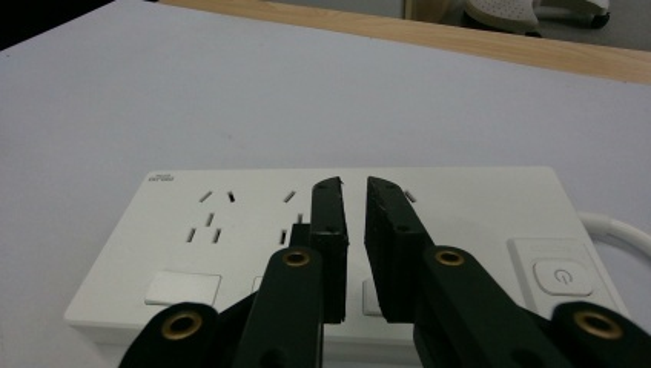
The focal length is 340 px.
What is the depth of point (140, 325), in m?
0.128
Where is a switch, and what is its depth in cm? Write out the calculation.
Location: (561, 275)
Edges: (536, 277), (588, 277)
Size in the image = 588 - 536 = 52 px
Physical size ≈ 1.8 cm
Depth = focal length · physical size / size in the image = 340 · 1.8 / 52 = 11.8 cm
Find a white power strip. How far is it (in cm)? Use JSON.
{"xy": [204, 226], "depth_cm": 15.7}
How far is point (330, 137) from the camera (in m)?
0.229
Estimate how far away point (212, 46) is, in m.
0.347
